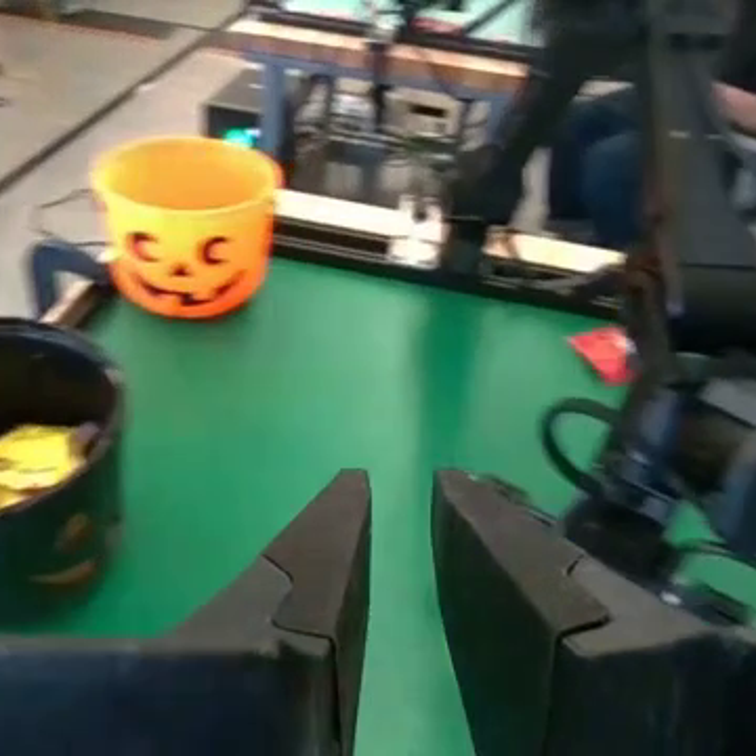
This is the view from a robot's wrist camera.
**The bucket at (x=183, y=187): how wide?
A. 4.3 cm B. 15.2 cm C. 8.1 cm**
B

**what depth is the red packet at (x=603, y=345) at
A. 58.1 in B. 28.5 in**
B

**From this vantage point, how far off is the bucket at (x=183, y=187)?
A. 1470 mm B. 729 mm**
B

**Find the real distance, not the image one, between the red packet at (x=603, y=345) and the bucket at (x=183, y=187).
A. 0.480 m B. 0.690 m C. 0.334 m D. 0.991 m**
A

